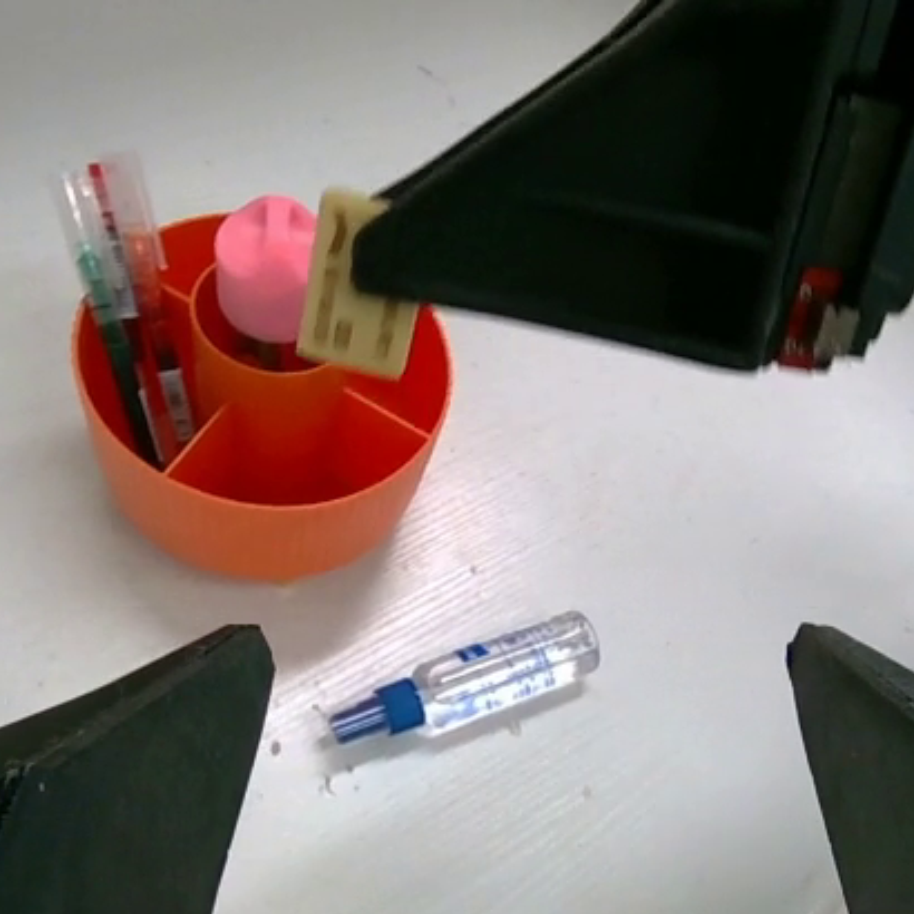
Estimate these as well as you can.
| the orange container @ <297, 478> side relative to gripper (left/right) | left |
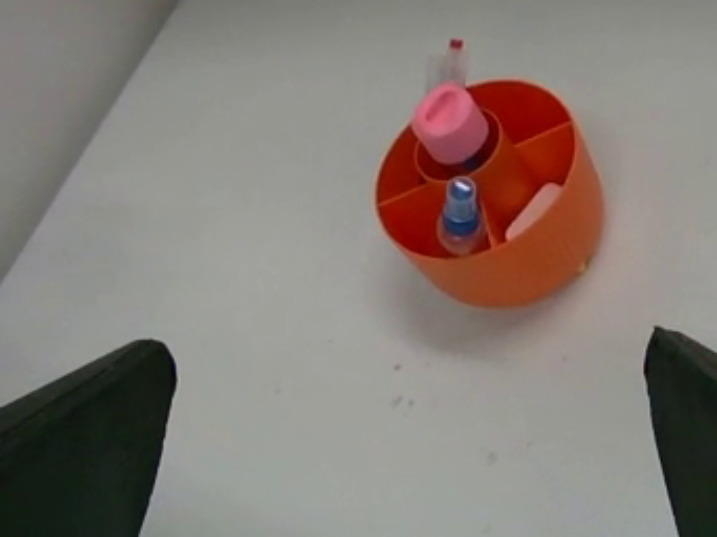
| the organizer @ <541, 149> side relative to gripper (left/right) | right |
